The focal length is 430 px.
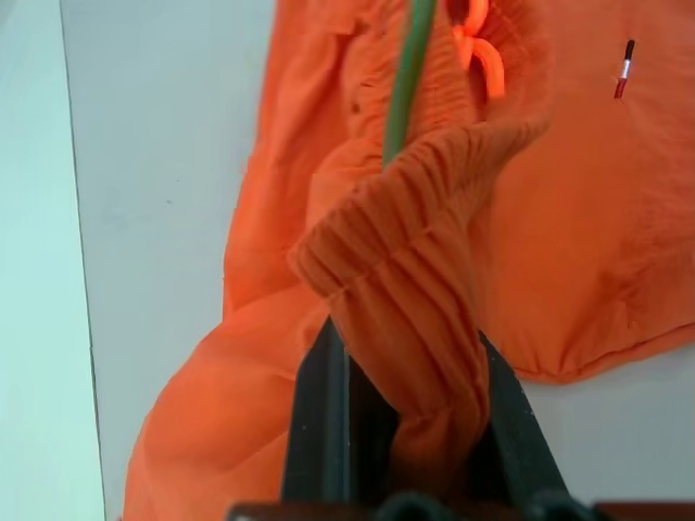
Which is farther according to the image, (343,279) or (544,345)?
(544,345)

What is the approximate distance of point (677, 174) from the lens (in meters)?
0.20

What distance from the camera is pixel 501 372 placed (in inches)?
2.61

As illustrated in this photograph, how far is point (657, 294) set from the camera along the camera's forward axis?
183mm

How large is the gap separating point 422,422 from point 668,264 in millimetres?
181

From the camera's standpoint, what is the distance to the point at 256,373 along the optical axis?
0.325ft

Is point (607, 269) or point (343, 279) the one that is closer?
point (343, 279)

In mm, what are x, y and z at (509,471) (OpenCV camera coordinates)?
(21, 27, 54)

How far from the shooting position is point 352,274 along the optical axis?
59 millimetres

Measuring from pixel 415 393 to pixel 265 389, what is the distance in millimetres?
46

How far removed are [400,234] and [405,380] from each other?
0.02 m

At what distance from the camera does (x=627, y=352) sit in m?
0.18

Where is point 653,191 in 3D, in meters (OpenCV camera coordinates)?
(0.140, -0.032, 0.195)

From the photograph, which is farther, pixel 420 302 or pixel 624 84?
pixel 624 84

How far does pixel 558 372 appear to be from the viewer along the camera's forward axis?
0.18 m

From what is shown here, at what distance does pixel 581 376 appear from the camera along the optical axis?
182 millimetres

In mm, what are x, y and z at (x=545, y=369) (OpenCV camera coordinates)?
(85, 47, 183)

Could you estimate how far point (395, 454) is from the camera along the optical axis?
60 mm

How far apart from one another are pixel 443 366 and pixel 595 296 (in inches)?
6.24

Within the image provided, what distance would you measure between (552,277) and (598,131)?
0.257 ft
